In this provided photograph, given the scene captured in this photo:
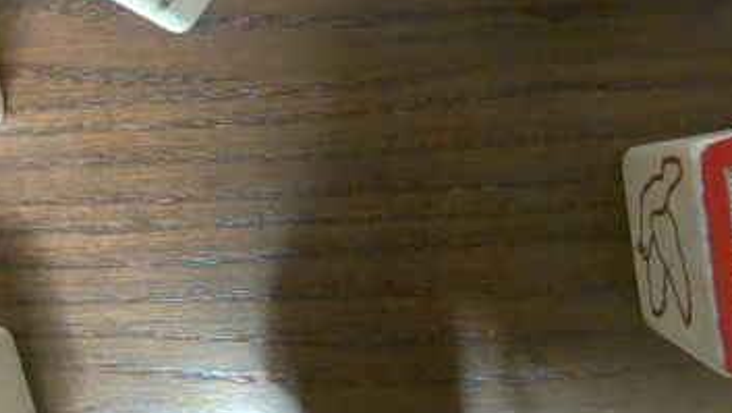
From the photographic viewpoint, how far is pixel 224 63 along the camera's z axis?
11.7 cm

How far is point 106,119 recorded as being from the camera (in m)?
0.12

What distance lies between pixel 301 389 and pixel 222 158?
0.04 m

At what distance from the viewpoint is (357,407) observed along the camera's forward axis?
11.7 centimetres

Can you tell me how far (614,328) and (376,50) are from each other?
0.06 meters

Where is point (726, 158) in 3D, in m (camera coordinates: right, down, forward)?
(0.042, -0.006, 0.081)

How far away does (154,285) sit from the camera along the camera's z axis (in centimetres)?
11.9

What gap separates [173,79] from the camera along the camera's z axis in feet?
0.39

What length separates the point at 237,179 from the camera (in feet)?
0.39

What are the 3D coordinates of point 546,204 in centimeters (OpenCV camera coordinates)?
(3.0, 0.0, 11.3)

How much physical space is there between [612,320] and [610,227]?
0.02 meters

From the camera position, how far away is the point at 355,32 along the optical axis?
0.12 m

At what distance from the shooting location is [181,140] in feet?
0.39

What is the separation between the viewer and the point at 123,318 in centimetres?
12.0

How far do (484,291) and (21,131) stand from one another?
0.09m

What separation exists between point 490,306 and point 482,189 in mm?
20

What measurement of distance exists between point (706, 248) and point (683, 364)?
0.130 feet

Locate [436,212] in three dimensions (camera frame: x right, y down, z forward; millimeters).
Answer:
(12, 1, 115)
